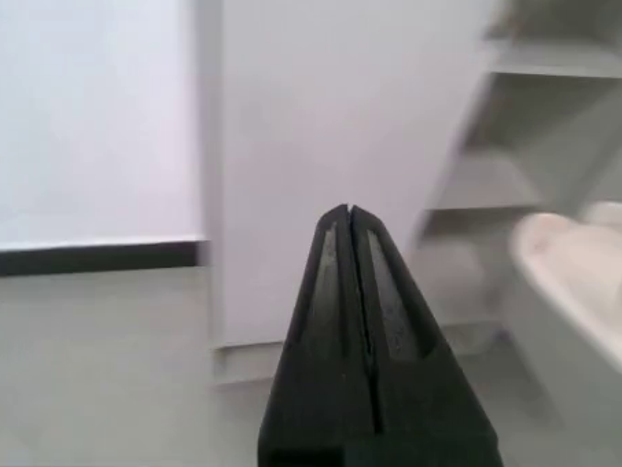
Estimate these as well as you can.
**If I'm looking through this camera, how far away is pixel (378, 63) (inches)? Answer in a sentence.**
Relative to the camera, pixel (378, 63) sits at a depth of 12.2 inches.

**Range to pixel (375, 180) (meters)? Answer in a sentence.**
Pixel (375, 180) has a depth from the camera of 0.381 meters.

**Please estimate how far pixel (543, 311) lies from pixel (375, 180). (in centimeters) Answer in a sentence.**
The distance separating pixel (543, 311) and pixel (375, 180) is roughly 33.1 centimeters.

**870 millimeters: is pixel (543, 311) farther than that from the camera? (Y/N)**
N

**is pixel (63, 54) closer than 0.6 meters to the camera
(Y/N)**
Y

